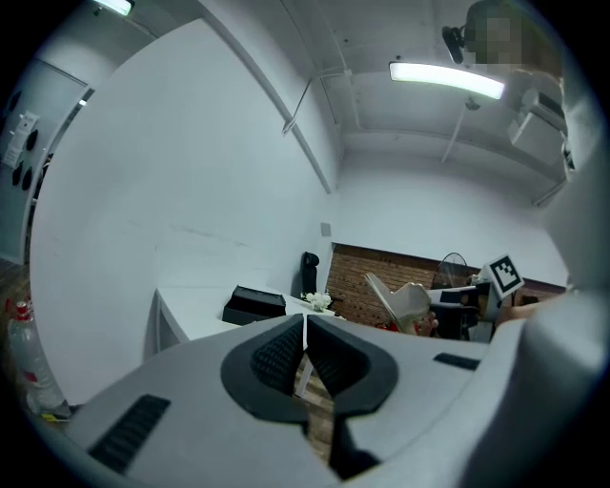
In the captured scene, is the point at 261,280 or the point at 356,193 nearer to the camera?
the point at 261,280

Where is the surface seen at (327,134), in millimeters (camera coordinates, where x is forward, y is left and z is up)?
(1665, -301, 1478)

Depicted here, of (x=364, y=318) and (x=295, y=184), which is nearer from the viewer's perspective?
(x=295, y=184)

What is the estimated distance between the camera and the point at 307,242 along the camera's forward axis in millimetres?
1808

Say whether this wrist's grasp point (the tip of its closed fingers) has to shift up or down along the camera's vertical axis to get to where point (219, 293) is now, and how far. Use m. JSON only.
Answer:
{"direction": "down", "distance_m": 0.220}

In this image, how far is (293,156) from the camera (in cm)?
123.1

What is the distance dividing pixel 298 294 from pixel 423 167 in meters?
2.857

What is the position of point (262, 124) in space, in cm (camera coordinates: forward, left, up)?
(83.1, 30.3, 85.3)

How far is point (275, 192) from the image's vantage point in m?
1.121

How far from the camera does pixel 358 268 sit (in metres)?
2.122

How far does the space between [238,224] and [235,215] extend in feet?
0.192

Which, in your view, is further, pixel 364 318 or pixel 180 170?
pixel 364 318

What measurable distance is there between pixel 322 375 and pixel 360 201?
236.6 centimetres

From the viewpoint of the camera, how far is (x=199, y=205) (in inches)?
24.08

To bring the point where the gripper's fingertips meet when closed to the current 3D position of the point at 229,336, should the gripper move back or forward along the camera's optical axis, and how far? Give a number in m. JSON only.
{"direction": "back", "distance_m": 0.047}

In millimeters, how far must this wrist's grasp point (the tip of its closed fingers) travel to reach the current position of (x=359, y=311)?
2253

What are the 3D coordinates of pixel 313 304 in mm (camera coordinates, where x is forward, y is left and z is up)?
(854, -49, -378)

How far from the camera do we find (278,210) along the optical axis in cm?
119.1

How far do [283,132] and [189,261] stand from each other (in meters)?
1.195

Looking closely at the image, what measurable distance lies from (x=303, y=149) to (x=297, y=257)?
120.2 cm

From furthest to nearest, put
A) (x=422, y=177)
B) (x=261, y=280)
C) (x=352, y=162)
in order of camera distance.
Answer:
1. (x=352, y=162)
2. (x=422, y=177)
3. (x=261, y=280)

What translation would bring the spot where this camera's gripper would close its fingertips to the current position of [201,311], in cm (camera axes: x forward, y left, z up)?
(35.0, 41.0, -20.9)

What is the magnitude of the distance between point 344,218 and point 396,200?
86.9 centimetres

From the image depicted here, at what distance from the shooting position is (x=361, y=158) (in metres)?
2.299

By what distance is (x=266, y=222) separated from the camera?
1.085m

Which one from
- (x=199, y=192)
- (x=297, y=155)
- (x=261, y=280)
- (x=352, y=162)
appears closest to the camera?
(x=199, y=192)

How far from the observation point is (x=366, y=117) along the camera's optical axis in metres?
1.738
